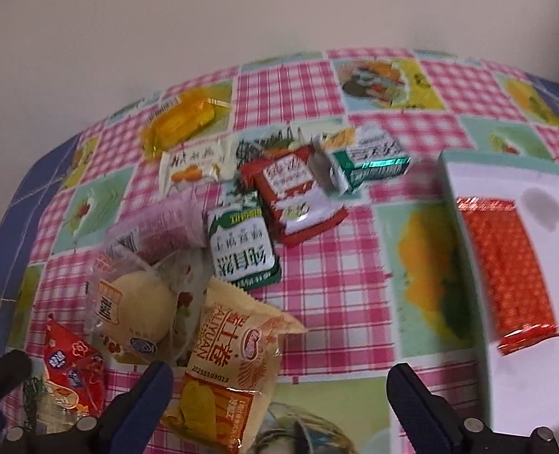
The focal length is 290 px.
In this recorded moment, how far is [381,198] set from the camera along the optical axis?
0.720ft

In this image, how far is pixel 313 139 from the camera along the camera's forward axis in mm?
242

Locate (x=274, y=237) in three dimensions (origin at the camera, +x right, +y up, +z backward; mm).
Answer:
(-4, -7, -202)

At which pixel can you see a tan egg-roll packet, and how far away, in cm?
(230, 365), 13.5 cm

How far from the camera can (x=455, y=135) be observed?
0.813 feet

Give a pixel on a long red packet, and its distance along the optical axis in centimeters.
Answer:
(506, 272), 14.9 centimeters

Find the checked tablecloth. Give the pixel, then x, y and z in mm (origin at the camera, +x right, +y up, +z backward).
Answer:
[319, 291], at (27, -42, -188)

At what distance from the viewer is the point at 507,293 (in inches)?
5.54

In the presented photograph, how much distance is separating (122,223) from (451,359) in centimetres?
26.8

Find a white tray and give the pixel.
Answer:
(553, 178)

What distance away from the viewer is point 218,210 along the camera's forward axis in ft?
0.692

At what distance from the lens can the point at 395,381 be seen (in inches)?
3.50

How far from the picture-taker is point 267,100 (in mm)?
329

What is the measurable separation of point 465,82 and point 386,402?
15.59 inches

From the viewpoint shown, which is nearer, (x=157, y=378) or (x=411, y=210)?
(x=157, y=378)

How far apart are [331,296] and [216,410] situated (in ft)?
0.336

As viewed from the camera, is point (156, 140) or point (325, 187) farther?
point (156, 140)

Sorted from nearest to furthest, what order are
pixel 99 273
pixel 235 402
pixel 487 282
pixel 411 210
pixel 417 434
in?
pixel 417 434 → pixel 235 402 → pixel 487 282 → pixel 99 273 → pixel 411 210

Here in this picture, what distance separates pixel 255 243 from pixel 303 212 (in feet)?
0.128

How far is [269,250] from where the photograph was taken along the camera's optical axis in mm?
185

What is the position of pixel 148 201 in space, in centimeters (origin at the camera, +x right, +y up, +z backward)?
(-13.6, 3.1, -28.1)
